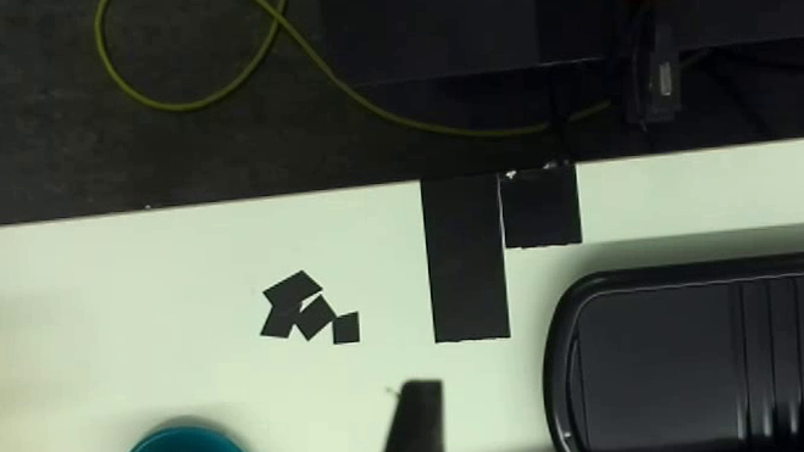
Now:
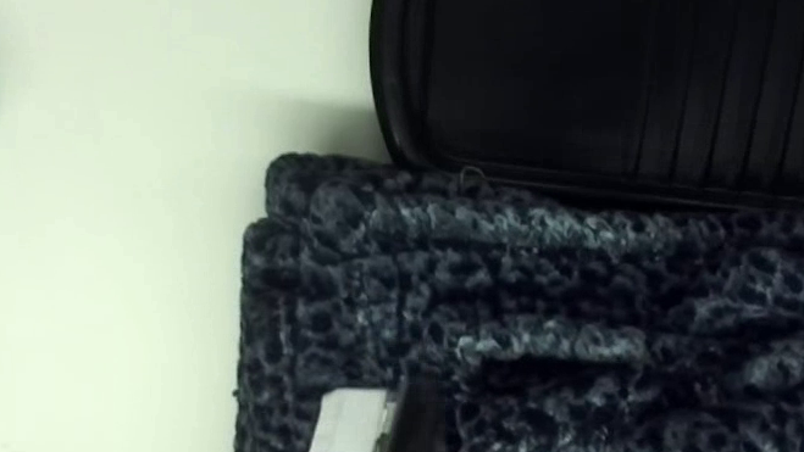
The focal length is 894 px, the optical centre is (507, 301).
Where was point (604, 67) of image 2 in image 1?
[711, 386]
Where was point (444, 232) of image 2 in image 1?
out of view
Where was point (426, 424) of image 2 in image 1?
on the gripper
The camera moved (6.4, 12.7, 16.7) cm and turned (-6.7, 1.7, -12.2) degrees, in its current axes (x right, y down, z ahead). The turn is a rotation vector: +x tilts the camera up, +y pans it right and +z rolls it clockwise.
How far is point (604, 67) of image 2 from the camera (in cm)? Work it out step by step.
Same point in image 1: (711, 386)
Lens distortion: small
With the camera's turn undone = (711, 386) rotated by (6.7, -1.7, 12.2) degrees = (671, 320)
Disparity in y = 320 - 67 = 253 px
Pixels from centre = 320 - 301 = 19 px
Depth = (focal length * move down - pixels from centre * move ahead) / disparity = (894 * 12.7 - 19 * 16.7) / 253 = (11353.8 - 317.3) / 253 = 11036.5 / 253 = 43.6 cm
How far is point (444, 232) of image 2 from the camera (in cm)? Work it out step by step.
Same point in image 1: out of view, so can't triangulate
Depth ≈ 40.4 cm
